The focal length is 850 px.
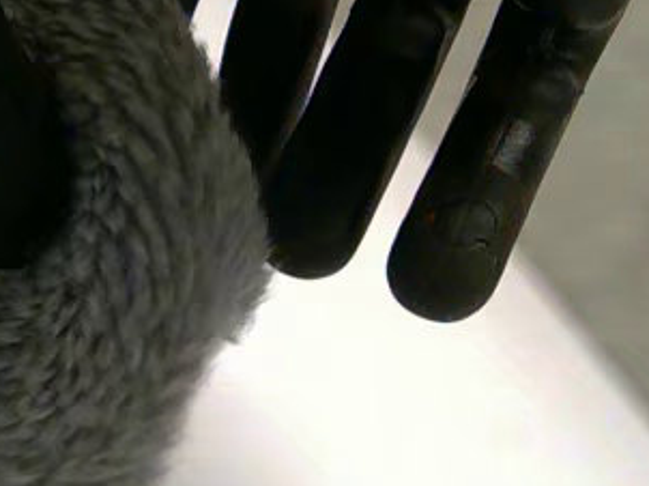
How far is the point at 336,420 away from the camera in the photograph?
1.035 feet

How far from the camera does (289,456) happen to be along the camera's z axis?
11.00 inches

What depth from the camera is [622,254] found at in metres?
0.657

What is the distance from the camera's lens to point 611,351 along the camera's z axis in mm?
655

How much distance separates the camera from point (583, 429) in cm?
51.1

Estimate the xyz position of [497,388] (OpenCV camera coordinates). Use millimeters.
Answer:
(89, 76, 457)

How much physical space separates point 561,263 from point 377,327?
320mm

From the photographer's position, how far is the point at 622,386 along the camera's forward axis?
0.644 meters

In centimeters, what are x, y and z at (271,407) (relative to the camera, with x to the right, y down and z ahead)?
(-1.8, 5.7, 29.2)

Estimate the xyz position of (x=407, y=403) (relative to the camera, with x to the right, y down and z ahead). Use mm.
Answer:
(34, 69, 368)

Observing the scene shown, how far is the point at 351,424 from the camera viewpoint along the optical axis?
0.322 metres

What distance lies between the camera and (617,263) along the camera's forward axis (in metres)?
0.658

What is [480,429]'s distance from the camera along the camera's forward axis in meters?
0.402
